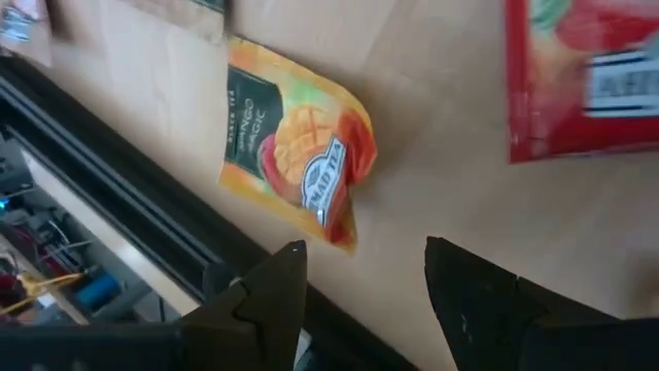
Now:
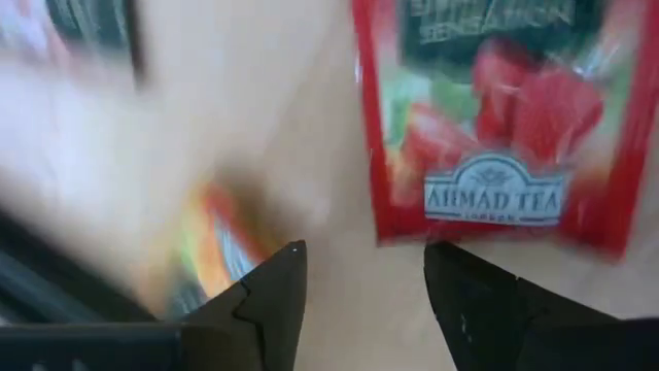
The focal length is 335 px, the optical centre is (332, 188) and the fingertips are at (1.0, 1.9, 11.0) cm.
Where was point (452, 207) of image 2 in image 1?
[639, 97]
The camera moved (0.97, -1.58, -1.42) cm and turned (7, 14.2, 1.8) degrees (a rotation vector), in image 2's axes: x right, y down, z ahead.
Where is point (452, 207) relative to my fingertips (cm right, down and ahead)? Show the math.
In image 1: (639, 97)
Lens distortion: small
Without the rotation = (639, 97) rotated by (-7, -14.2, -1.8) degrees = (506, 144)
Disparity in y = 144 − 207 = -63 px
Pixels from centre = 144 − 188 = -44 px
Depth = (focal length × move down − pixels from centre × move ahead) ÷ disparity = (335 × (-1.58) − (-44) × (-1.42)) ÷ (-63) = (-529.3 − 62.48) ÷ (-63) = -591.78 ÷ (-63) = 9.4 cm
Right of the camera = (x − centre x) × depth ÷ focal length = (452 − 332) × 9.4 ÷ 335 = 3.4 cm
Down from the camera = (y − centre y) × depth ÷ focal length = (207 − 188) × 9.4 ÷ 335 = 0.5 cm
From the fingertips = (right, down, depth) − fingertips = (3.4, 0.5, 9.4) − (1.0, 1.9, 11.0) = (2.4, -1.4, -1.6) cm
If I closed now, would that point be between the fingertips? no
